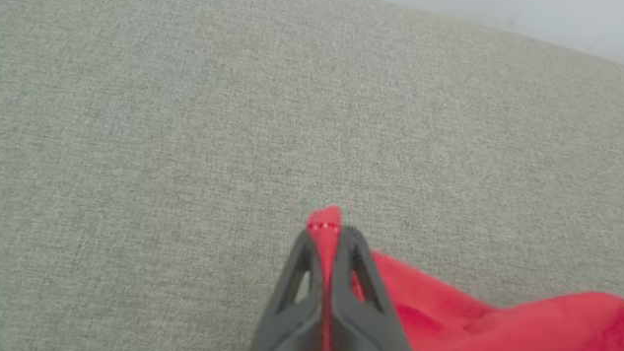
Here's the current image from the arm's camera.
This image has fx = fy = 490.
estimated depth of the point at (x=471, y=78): 28 centimeters
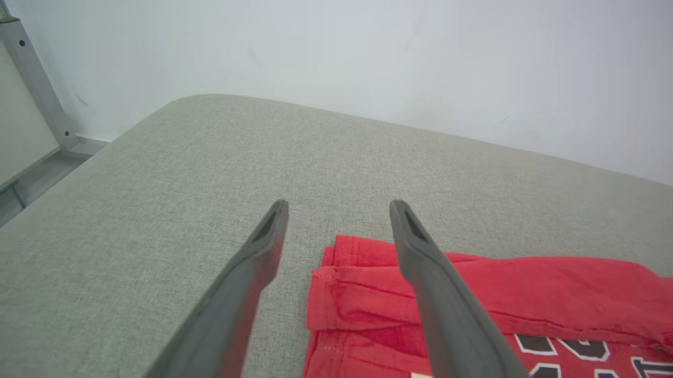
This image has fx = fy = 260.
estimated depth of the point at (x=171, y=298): 16 centimeters
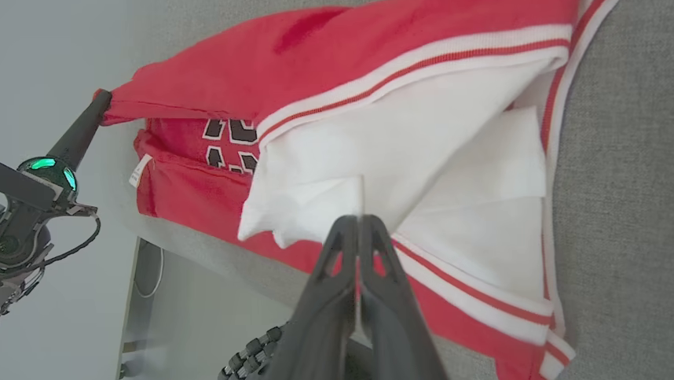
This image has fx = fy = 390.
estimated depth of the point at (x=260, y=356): 55 centimeters
